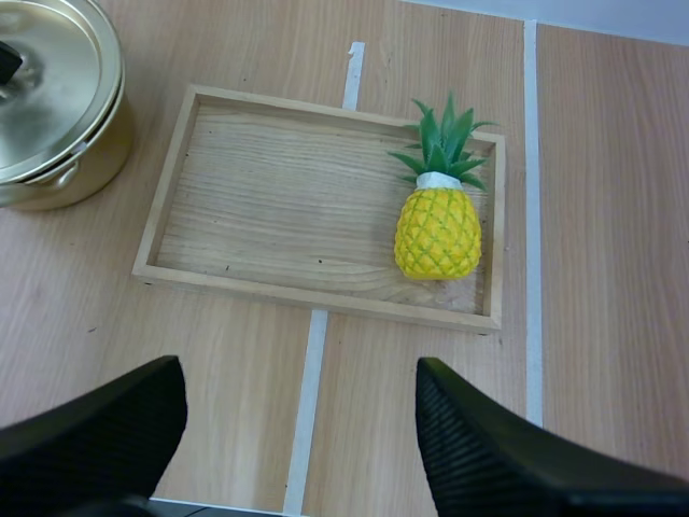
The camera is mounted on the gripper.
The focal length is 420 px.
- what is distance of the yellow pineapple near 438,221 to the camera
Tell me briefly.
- 268 mm.
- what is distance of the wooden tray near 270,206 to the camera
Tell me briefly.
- 323 mm.
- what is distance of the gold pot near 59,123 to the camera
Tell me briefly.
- 261 mm.
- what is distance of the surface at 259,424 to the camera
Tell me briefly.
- 288 mm.
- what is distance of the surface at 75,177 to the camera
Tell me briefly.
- 276 mm.
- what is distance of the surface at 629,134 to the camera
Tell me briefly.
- 376 mm.
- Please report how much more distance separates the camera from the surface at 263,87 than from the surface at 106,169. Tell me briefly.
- My estimate is 54 mm.
